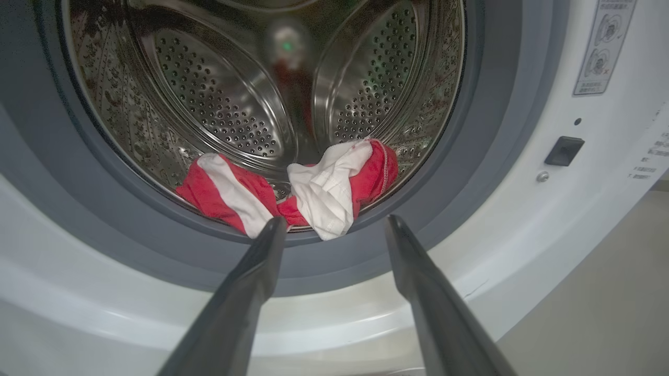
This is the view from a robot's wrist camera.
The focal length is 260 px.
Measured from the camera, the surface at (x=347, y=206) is 259 mm away.
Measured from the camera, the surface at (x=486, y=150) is 170 mm away.
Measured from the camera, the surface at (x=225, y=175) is 247 mm away.
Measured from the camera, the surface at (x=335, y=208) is 261 mm away.
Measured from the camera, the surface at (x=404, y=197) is 242 mm away.
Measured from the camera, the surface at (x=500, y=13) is 136 mm away.
